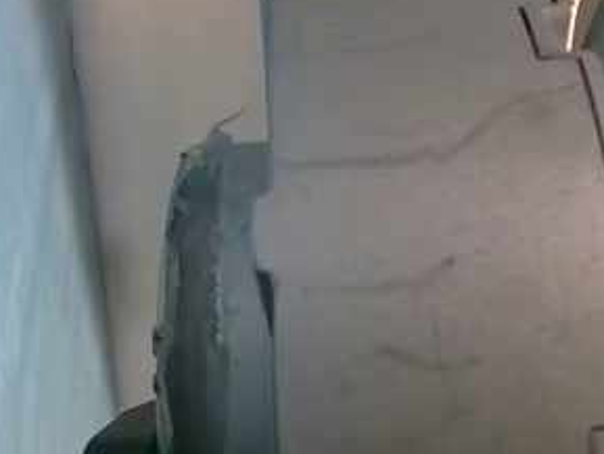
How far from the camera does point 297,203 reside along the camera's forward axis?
0.229 feet

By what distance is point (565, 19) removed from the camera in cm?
8.2

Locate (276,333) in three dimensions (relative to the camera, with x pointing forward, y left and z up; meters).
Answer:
(0.066, 0.002, -0.009)

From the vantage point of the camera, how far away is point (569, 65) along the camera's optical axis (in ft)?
0.256

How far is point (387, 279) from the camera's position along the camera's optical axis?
66mm

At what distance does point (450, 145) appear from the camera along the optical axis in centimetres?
7.2

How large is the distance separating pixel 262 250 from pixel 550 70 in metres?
0.032

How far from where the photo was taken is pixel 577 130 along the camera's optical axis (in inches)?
2.89

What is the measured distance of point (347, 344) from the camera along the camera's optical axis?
64 mm

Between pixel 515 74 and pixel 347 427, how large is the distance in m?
0.036

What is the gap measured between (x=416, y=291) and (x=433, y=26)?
0.098 feet

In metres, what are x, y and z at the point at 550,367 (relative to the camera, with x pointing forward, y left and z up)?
(0.064, -0.020, -0.011)

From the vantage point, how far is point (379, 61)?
0.079 meters

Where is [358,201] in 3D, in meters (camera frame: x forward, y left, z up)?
(0.069, -0.005, 0.002)

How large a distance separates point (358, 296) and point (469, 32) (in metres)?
0.031

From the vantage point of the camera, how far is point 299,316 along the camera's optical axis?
0.215ft
